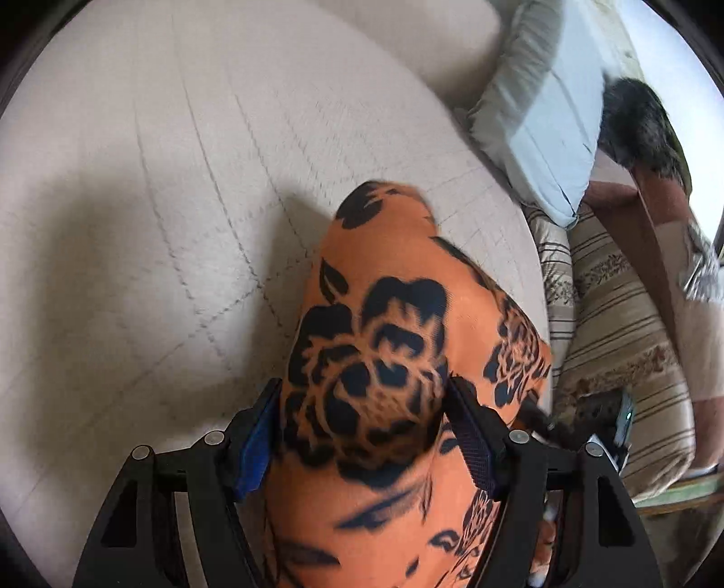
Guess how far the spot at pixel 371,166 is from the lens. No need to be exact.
180 millimeters or so.
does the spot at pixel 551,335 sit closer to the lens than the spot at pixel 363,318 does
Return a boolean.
False
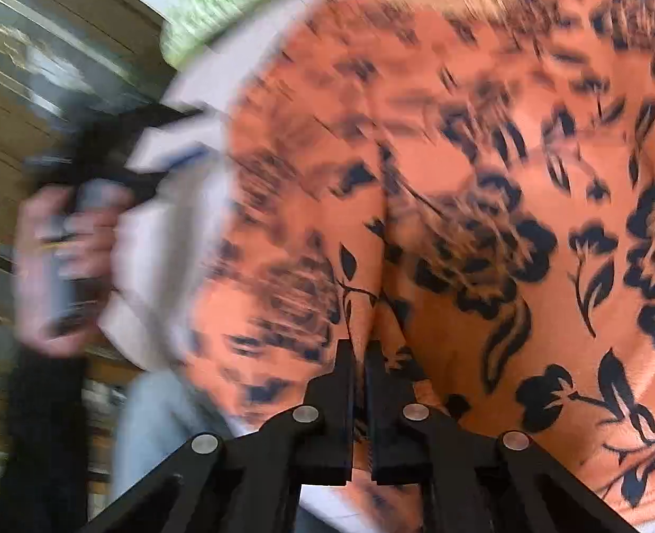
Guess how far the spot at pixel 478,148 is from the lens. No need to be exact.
163 millimeters or so.
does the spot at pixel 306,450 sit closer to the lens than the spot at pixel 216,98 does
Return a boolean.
True
